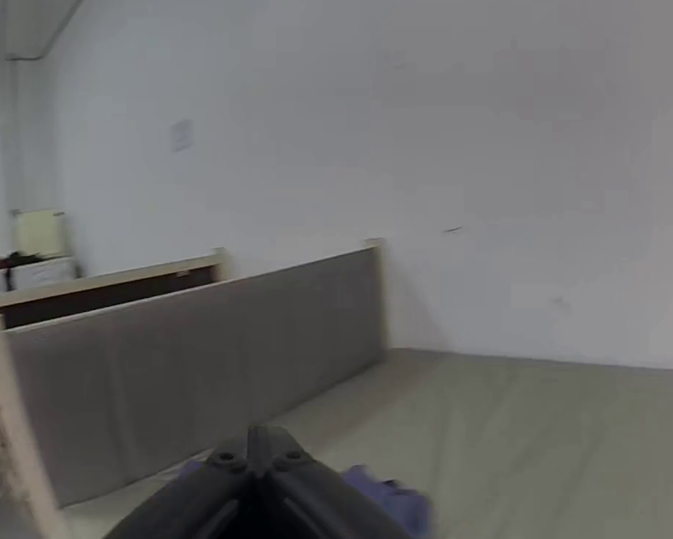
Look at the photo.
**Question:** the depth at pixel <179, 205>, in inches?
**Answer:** about 89.6 inches

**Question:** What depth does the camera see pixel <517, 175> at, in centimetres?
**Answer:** about 113.2 centimetres

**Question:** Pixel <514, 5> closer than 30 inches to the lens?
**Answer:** no

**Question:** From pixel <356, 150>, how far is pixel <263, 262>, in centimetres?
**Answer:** about 71.0 centimetres

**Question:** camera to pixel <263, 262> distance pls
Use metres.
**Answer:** about 1.884 metres

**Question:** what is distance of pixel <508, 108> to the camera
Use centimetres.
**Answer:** about 110.2 centimetres

